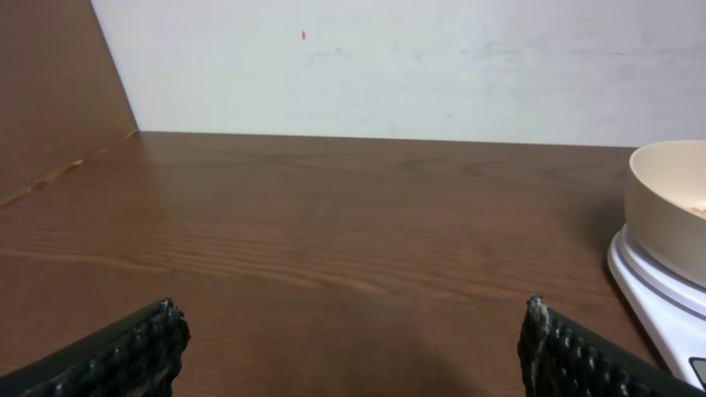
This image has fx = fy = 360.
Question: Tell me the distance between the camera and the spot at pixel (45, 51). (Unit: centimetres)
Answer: 54.0

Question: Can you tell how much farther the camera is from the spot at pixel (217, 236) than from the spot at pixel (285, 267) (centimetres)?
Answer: 5.6

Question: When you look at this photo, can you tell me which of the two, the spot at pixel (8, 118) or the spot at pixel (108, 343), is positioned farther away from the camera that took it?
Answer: spot at pixel (8, 118)

